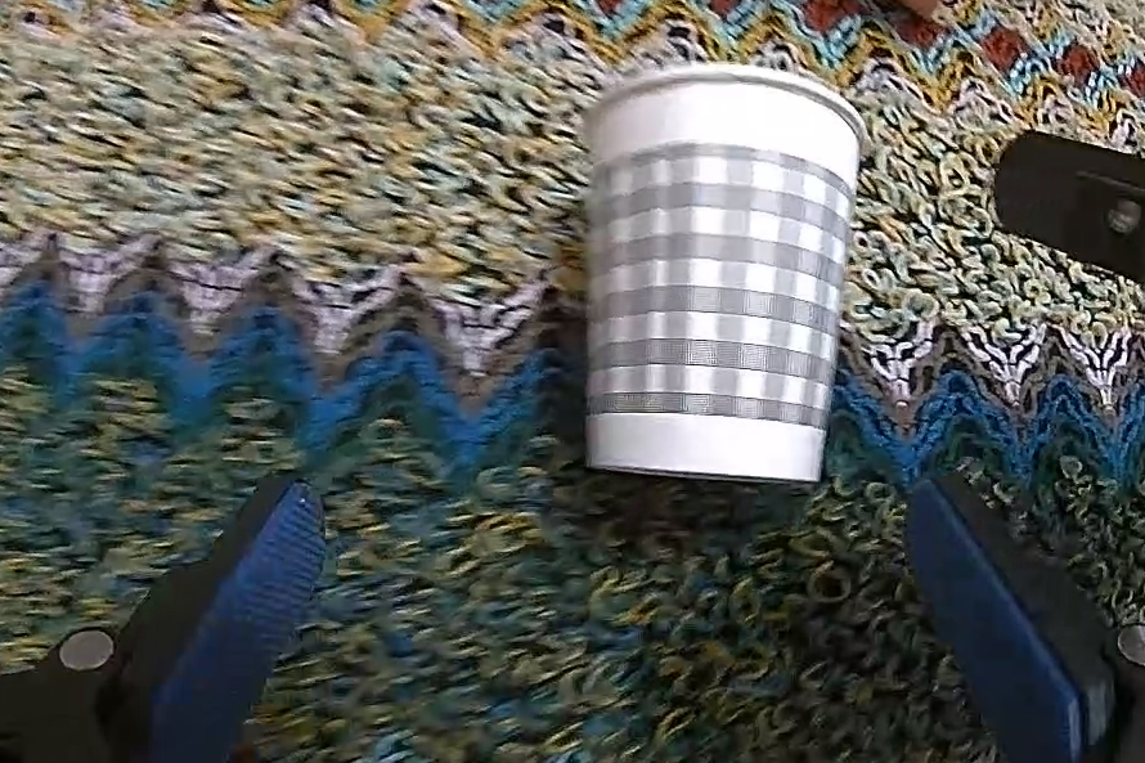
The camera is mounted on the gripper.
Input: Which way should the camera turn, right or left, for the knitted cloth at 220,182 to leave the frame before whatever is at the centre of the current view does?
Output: right
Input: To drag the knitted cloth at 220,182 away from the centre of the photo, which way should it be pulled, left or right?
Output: left
